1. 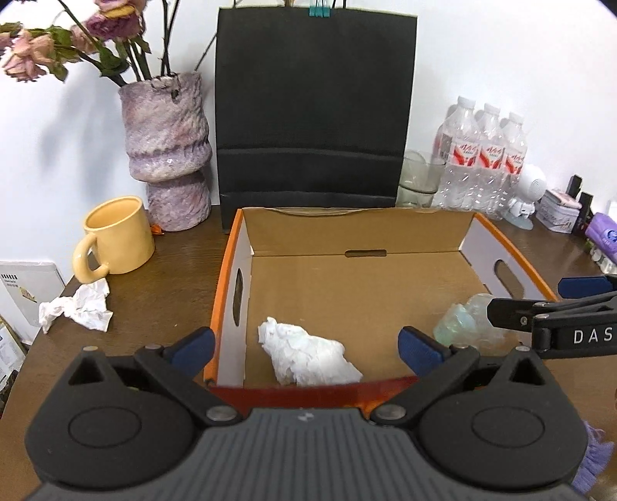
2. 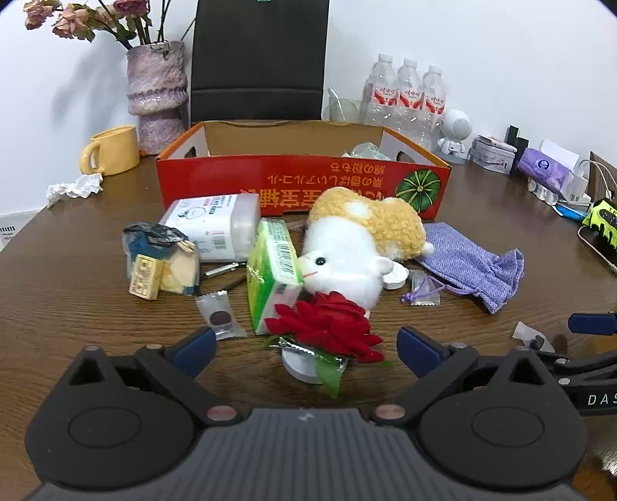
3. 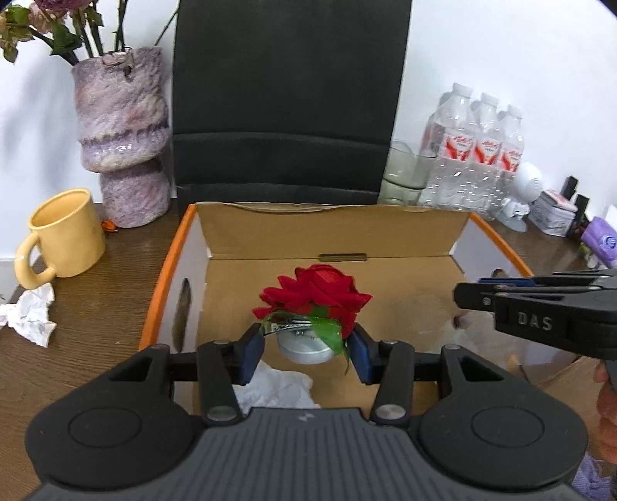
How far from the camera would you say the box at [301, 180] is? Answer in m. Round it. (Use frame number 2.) Somewhere near 0.29 m.
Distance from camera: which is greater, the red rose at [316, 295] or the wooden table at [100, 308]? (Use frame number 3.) Looks like the wooden table.
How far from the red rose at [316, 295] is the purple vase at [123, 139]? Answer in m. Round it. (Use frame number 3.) Roughly 0.30 m in a straight line.
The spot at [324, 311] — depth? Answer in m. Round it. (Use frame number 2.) I'd estimate 0.14 m.
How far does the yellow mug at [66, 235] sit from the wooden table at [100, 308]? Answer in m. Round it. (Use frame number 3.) Approximately 0.10 m.
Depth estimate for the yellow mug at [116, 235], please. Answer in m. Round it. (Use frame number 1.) Estimated at 0.31 m.
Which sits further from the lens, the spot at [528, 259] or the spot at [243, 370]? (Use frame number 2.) The spot at [528, 259] is the farther one.
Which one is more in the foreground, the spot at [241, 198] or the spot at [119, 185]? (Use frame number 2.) The spot at [241, 198] is nearer.
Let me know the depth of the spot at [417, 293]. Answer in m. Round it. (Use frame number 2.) It's roughly 0.22 m from the lens.
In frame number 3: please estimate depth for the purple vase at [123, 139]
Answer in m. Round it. Somewhere near 0.27 m.
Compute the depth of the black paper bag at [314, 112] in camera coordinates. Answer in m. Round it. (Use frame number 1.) Roughly 0.34 m from the viewpoint.
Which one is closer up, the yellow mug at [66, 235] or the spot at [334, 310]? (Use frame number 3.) The spot at [334, 310] sits closer.
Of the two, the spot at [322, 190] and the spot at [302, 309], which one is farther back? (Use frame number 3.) The spot at [322, 190] is the more distant one.
